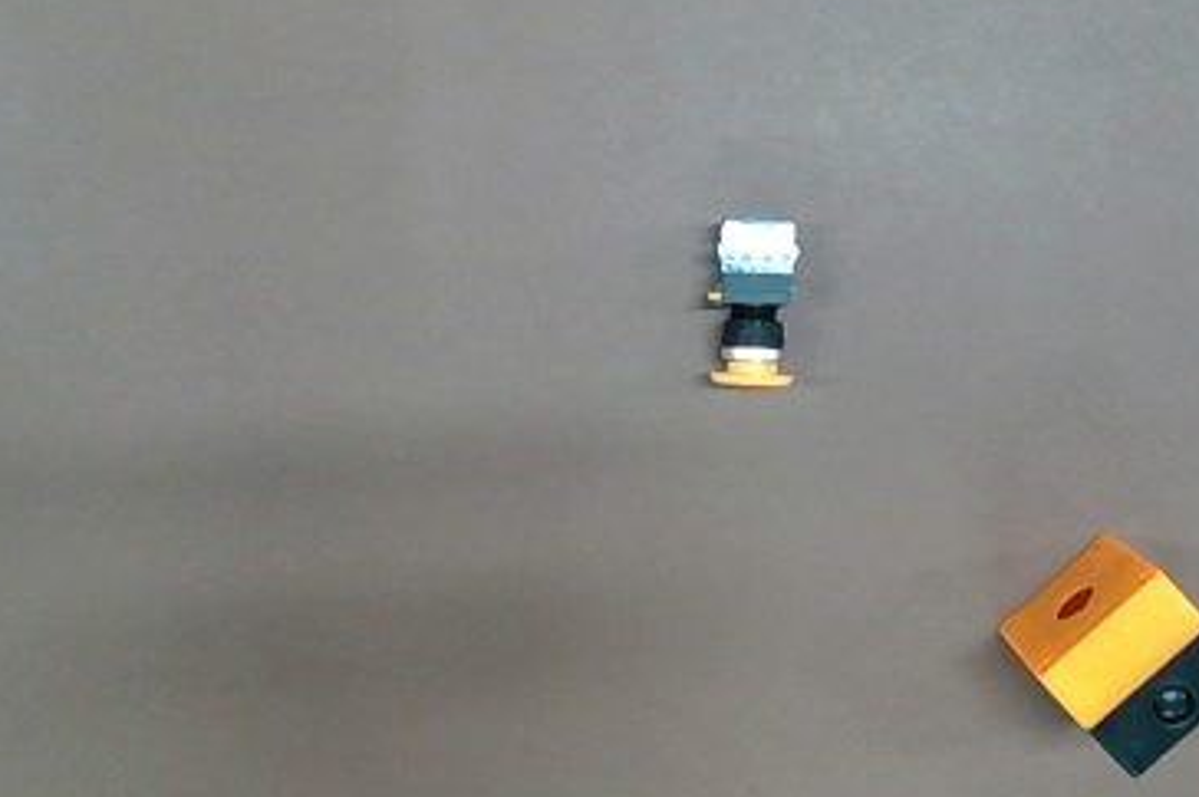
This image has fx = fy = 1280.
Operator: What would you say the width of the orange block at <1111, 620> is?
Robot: Just about 7.1 cm.
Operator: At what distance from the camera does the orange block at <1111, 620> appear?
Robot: It's 55.2 cm away.
